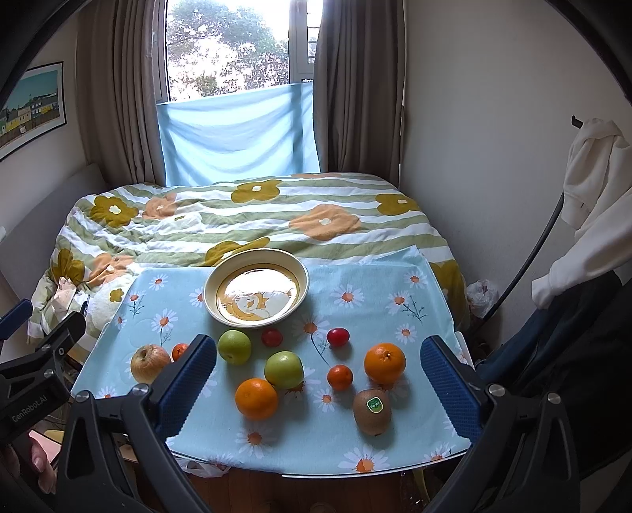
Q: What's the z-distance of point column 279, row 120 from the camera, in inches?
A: 54.5 inches, roughly.
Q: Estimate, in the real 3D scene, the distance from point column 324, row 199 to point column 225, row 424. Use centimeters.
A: Roughly 103.1 centimeters.
